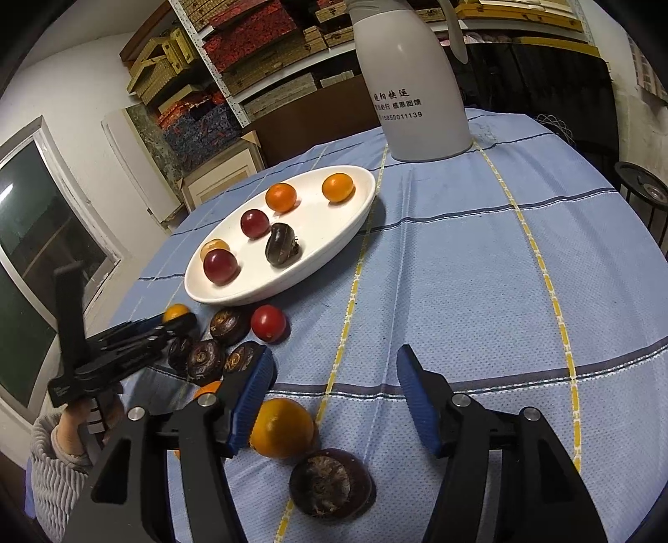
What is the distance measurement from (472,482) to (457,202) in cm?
24.9

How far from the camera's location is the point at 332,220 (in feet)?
0.935

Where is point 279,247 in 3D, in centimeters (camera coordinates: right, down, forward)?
(-5.3, -3.5, 23.5)

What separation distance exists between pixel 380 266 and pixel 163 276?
447 millimetres

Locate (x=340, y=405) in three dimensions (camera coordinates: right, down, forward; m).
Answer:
(0.003, 0.073, 0.144)

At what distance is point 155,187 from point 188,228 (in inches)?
41.19

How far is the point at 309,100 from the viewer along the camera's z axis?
3.074 feet

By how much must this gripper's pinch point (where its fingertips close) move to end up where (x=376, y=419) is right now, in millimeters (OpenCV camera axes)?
(22, 39, 1)

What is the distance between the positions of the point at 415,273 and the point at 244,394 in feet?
0.503

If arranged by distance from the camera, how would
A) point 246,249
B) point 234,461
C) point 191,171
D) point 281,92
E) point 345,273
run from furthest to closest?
point 191,171 → point 281,92 → point 246,249 → point 345,273 → point 234,461

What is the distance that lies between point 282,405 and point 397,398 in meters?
0.065

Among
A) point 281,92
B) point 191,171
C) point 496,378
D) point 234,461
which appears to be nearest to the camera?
point 496,378

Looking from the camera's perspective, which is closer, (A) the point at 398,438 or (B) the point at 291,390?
(A) the point at 398,438

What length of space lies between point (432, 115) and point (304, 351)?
12.74 inches

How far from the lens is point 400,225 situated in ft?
0.787

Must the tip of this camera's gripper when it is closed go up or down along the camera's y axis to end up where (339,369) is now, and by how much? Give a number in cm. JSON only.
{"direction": "down", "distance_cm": 1.9}

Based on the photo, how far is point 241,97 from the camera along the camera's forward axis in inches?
37.75

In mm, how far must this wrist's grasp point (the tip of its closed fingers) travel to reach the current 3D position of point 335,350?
47

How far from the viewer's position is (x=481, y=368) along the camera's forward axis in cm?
12.4

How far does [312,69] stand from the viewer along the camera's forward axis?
2.861ft

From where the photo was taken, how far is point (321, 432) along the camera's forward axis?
5.33 inches

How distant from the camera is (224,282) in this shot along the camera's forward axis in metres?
0.276

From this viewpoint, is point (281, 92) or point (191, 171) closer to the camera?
point (281, 92)

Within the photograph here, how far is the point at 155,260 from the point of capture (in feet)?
1.767

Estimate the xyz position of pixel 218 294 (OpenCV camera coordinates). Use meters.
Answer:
(-0.131, 0.011, 0.266)

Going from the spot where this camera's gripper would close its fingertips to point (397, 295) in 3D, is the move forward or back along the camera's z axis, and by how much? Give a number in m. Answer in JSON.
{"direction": "forward", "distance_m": 0.056}

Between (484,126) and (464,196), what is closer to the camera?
(464,196)
